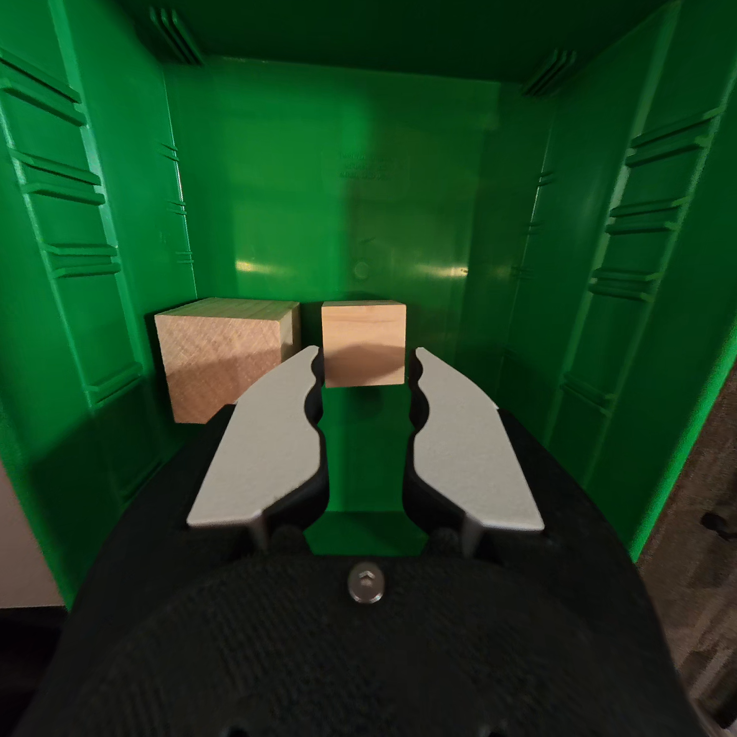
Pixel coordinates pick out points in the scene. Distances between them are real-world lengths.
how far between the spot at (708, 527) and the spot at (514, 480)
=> around 1.891 meters
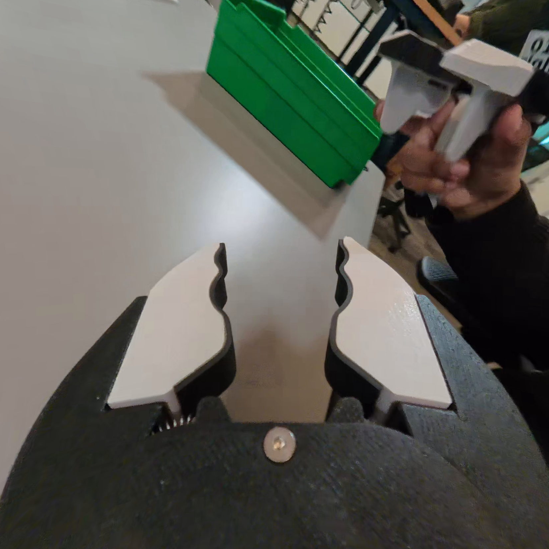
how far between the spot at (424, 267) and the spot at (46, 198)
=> around 0.410 meters
